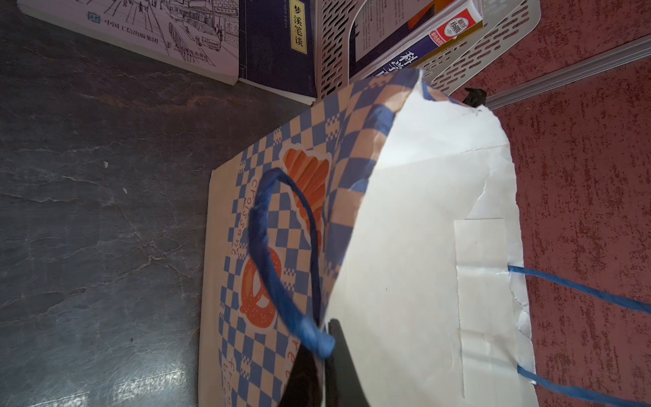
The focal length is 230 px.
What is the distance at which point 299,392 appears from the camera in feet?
0.198

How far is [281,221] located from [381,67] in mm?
273

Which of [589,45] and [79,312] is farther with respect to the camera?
[589,45]

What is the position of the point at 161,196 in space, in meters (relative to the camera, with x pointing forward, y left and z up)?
(0.260, 0.183, 0.006)

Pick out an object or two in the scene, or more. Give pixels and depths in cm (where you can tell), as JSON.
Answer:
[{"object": "white file rack", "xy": [475, 45]}, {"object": "dark blue book", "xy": [278, 45], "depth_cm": 36.7}]

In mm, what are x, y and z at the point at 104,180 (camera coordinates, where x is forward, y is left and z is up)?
(232, 221, 21)

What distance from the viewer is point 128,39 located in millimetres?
242

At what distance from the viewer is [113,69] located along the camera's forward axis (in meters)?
0.243

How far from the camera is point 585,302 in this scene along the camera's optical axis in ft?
1.898

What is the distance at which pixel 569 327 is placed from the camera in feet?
1.948

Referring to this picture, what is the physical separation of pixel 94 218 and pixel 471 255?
411 mm

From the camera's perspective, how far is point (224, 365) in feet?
0.625

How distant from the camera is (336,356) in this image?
0.237ft

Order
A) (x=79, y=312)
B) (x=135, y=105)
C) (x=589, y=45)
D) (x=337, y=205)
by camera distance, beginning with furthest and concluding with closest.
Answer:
(x=589, y=45) > (x=135, y=105) > (x=79, y=312) > (x=337, y=205)

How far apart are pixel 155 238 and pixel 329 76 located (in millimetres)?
333

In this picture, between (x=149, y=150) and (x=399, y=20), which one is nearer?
(x=149, y=150)

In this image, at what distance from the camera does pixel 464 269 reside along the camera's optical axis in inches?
11.00

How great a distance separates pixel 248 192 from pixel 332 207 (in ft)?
0.408
